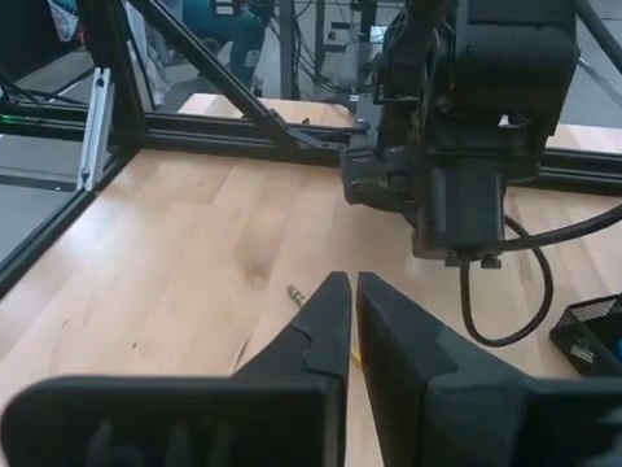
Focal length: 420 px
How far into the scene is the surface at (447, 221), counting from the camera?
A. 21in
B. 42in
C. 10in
C
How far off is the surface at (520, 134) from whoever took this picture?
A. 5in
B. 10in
B
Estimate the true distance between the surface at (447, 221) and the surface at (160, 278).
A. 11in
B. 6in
A
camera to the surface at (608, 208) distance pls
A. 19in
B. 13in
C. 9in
A
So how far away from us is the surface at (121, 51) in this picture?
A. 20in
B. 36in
A
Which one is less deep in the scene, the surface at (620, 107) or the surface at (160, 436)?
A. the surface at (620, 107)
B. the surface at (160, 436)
B
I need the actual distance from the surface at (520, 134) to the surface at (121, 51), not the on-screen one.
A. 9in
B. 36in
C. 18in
C
